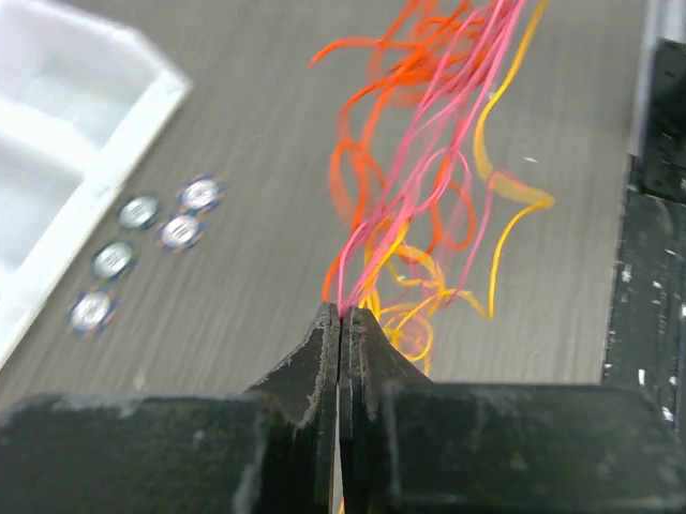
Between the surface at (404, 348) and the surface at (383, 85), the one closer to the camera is the surface at (404, 348).
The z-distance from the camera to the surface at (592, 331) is 40.5cm.
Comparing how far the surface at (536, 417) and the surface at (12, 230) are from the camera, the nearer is the surface at (536, 417).
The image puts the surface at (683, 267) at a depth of 42.3cm.
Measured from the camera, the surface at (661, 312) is 40.9cm away.
